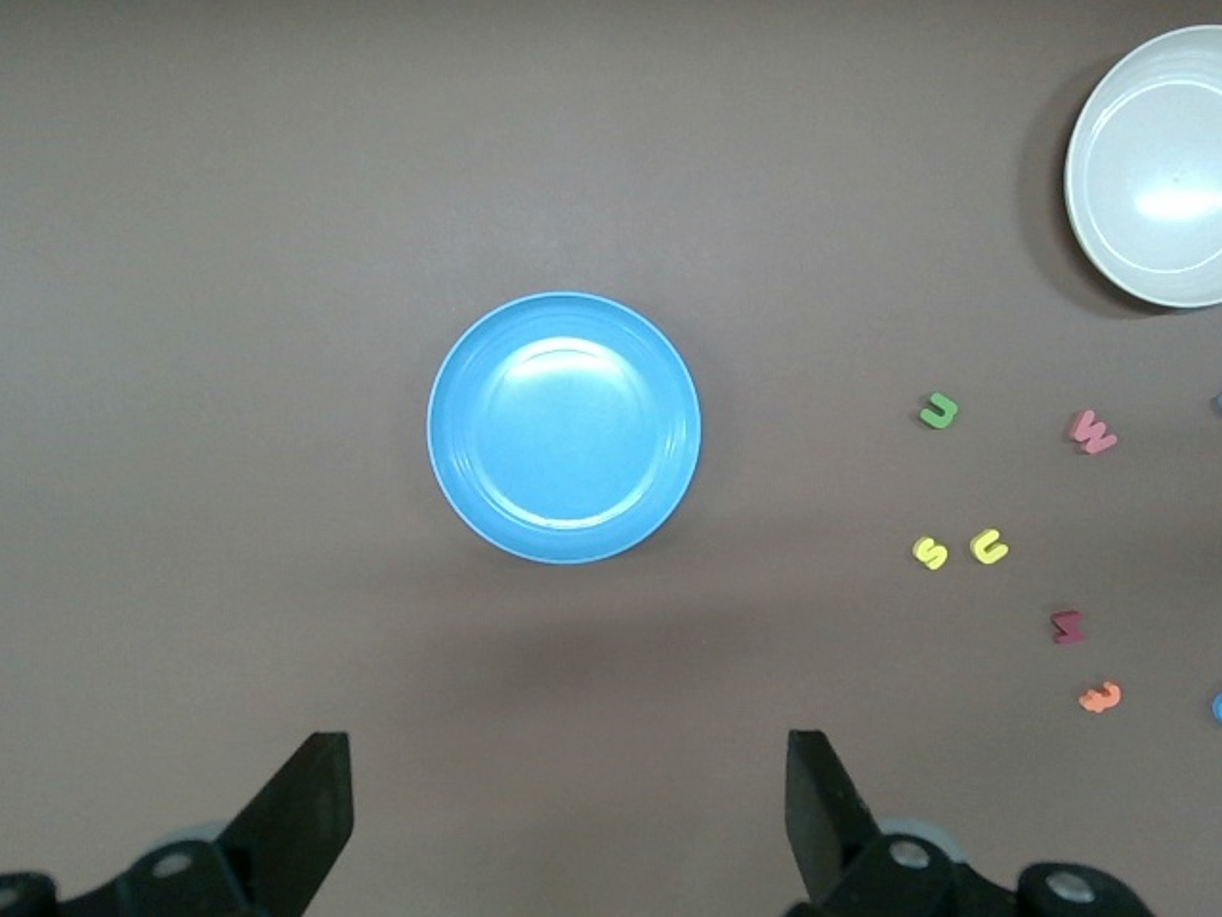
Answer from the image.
**how far away is the beige-white plate @ <1154, 172> from the camera in this shot
(in millimetres) Roughly is fine.**
554 mm

**Please estimate how far the beige-white plate @ <1154, 172> lies from the blue plate @ <566, 426>. (in millimetres) Roughly is fine.**
483 mm

**Find the distance between the blue plate @ <566, 426> and the camera. (in millimetres) Roughly is fine.**
553 mm

**In the real world, how wide is the blue plate @ <566, 426>? (in millimetres) Roughly is fine.**
199 mm

